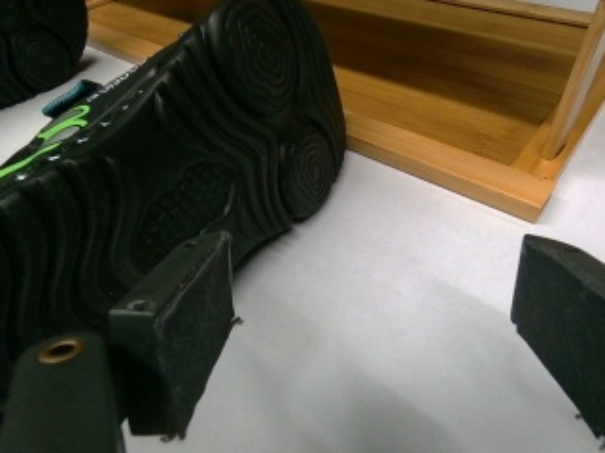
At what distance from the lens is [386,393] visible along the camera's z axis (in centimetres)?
13.2

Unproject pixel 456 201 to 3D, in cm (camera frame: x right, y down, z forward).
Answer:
(7.2, -1.2, 18.6)

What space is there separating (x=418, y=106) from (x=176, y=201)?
16.1 centimetres

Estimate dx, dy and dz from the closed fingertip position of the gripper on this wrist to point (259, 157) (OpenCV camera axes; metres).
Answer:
(-0.032, -0.031, 0.039)

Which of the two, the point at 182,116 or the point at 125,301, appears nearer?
the point at 125,301

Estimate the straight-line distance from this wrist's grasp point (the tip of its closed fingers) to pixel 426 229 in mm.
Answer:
75

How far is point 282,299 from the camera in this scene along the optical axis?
162 millimetres

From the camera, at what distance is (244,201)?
0.151 metres

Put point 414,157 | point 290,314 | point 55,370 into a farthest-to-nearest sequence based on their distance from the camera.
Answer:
point 414,157 > point 290,314 > point 55,370

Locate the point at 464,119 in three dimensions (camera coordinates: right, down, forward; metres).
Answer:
(0.089, -0.059, 0.220)

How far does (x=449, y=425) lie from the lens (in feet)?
0.401

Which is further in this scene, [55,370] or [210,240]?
[210,240]

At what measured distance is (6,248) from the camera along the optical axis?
0.099 metres

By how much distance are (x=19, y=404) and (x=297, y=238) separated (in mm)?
135

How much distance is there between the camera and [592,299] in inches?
2.71

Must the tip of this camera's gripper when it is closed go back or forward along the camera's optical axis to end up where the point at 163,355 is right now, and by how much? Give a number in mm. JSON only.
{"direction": "back", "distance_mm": 46}

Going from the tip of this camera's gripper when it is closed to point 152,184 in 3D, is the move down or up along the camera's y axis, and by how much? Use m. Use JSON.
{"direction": "up", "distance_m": 0.019}

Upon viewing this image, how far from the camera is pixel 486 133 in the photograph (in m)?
0.210

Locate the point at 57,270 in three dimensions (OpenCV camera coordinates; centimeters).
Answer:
(-6.2, 1.1, 10.8)

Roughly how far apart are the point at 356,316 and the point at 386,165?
8.9 centimetres

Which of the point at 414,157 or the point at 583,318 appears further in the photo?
the point at 414,157

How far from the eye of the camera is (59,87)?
1.050 feet

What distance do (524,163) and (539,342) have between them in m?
0.127

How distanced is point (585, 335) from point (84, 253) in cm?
11.7

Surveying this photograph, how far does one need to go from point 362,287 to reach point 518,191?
0.082m

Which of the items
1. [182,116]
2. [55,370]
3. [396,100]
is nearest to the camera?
[55,370]

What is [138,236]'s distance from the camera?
0.124m
